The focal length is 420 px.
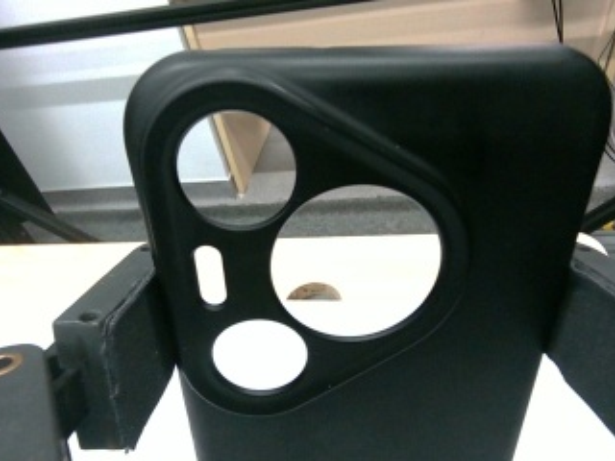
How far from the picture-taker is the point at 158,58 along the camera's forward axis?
1.278m

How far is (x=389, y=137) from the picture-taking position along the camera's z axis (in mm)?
67

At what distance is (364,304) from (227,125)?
1.257 m

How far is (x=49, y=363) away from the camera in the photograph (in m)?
0.063

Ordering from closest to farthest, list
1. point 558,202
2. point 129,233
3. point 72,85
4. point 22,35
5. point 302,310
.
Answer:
point 558,202 < point 302,310 < point 22,35 < point 72,85 < point 129,233

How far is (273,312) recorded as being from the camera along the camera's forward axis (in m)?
0.081

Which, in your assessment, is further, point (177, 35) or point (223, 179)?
point (223, 179)

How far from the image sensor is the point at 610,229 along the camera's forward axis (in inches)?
47.79

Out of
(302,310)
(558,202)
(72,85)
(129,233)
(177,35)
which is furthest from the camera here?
(129,233)

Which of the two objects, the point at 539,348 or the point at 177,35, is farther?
the point at 177,35

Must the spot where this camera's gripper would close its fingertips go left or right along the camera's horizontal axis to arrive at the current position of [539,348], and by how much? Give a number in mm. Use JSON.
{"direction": "right", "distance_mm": 34}

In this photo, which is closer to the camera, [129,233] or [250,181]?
[129,233]

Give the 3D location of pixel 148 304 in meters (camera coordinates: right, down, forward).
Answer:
(-0.029, 0.013, 0.077)

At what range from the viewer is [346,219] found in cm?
142.3

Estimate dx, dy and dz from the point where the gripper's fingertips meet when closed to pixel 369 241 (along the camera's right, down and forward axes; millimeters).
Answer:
(48, 4, 293)

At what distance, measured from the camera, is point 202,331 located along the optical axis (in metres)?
0.082

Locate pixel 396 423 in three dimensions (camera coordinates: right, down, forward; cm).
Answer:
(1.9, 4.2, 8.9)

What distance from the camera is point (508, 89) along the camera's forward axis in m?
0.064

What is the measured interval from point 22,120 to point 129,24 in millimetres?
846

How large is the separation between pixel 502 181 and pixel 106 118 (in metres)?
1.587

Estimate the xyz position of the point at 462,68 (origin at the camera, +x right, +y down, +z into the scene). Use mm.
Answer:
(24, -25, 63)

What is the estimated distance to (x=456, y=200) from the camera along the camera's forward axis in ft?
0.232

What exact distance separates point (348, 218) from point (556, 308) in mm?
1359

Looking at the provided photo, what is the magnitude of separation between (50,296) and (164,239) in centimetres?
38.5

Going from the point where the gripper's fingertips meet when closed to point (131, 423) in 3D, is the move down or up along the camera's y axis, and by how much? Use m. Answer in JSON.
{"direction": "down", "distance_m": 0.027}

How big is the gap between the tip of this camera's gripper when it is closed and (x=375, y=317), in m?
0.213

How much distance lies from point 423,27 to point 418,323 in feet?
4.081
